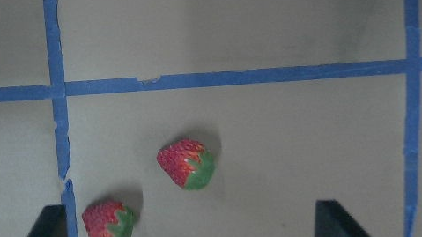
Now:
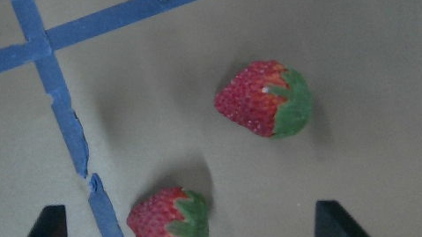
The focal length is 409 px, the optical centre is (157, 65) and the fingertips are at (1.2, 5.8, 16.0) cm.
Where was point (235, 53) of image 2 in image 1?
[179, 128]
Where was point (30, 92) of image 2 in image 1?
[43, 117]
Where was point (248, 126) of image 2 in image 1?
[171, 177]
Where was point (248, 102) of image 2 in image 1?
[174, 164]
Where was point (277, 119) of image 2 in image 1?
[188, 179]
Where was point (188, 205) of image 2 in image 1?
[123, 215]
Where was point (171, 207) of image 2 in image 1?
[112, 214]
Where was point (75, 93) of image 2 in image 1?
[72, 126]
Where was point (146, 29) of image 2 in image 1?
[128, 98]
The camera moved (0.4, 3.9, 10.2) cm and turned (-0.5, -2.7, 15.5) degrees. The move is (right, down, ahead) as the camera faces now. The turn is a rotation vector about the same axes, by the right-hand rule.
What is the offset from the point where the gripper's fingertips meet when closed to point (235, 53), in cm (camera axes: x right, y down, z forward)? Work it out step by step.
Same point in image 1: (179, 128)
Lens distortion: small
Without the rotation = (179, 128) rotated by (0.5, 2.7, -15.5) degrees = (214, 114)
Shift in y = 114 - 53 = 61 px
Pixels from centre = 114 - 65 = 49 px
Depth = (focal length * move down - pixels from centre * move ahead) / shift = (409 * 3.9 - 49 * 10.2) / 61 = (1595.1 - 499.8) / 61 = 1095.3 / 61 = 18.0 cm
Right of the camera = (x - centre x) * depth / focal length = (235 - 157) * 18.0 / 409 = 3.4 cm
Down from the camera = (y - centre y) * depth / focal length = (53 - 65) * 18.0 / 409 = -0.5 cm
From the fingertips = (right, down, depth) - fingertips = (3.4, -0.5, 18.0) - (1.2, 5.8, 16.0) = (2.2, -6.3, 2.0) cm
Would closing now pinch that exact spot? no
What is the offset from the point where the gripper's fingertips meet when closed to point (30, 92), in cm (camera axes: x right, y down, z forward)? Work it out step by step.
Same point in image 1: (43, 117)
Lens distortion: small
Without the rotation = (43, 117) rotated by (0.5, 2.7, -15.5) degrees = (81, 139)
Shift in x = 81 - 30 = 51 px
Pixels from centre = 81 - 157 = -76 px
Depth = (focal length * move right - pixels from centre * move ahead) / shift = (409 * 0.4 - (-76) * 10.2) / 51 = (163.6 - (-775.2)) / 51 = 938.8 / 51 = 18.4 cm
Right of the camera = (x - centre x) * depth / focal length = (30 - 157) * 18.4 / 409 = -5.7 cm
Down from the camera = (y - centre y) * depth / focal length = (92 - 65) * 18.4 / 409 = 1.2 cm
From the fingertips = (right, down, depth) - fingertips = (-5.7, 1.2, 18.4) - (1.2, 5.8, 16.0) = (-6.9, -4.6, 2.4) cm
Would closing now pinch that exact spot? no
